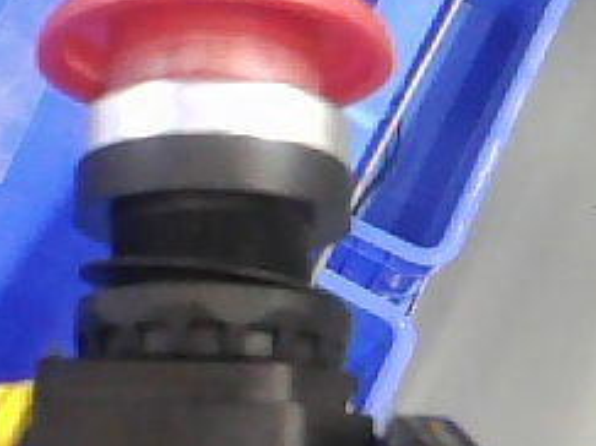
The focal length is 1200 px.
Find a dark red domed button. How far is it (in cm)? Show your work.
Pixel: (221, 15)
Opposite edges: (45, 27), (386, 33)
Size in the image = √((386 - 45)² + (33 - 27)²) = 341 px
Real size ≈ 3.5 cm
Depth = focal length × real size / size in the image = 1200 × 3.5 / 341 = 12.3 cm
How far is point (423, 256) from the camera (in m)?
0.939
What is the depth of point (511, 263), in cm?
144.4
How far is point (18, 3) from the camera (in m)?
0.501
